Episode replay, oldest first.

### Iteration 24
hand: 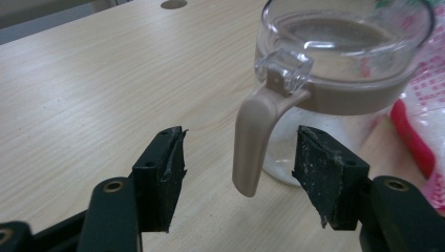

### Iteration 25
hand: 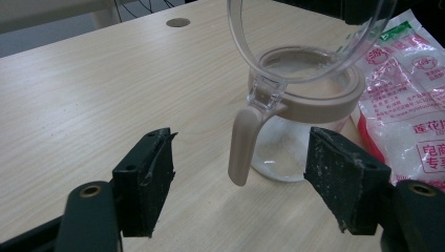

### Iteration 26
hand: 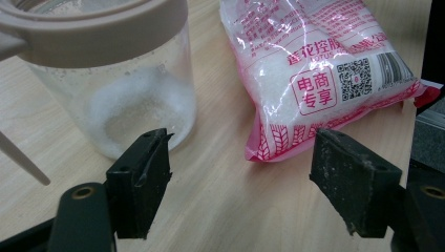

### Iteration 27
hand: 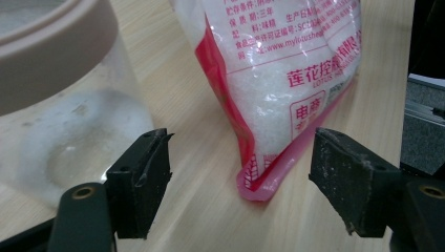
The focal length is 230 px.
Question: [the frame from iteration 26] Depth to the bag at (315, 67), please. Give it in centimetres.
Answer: About 13.0 centimeters from the camera.

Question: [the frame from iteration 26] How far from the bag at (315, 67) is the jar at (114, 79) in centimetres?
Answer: I'd say 10.5 centimeters.

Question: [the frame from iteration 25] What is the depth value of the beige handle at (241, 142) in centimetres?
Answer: I'd say 14.5 centimeters.

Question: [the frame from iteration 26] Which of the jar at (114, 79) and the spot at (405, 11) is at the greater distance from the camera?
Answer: The farther one is the spot at (405, 11).

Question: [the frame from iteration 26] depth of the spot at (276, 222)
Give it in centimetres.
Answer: Its depth is about 12.6 centimeters.

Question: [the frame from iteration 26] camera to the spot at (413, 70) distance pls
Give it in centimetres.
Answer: The spot at (413, 70) sits about 20.7 centimeters away.

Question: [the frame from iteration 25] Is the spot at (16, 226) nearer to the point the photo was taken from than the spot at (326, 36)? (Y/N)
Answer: Y

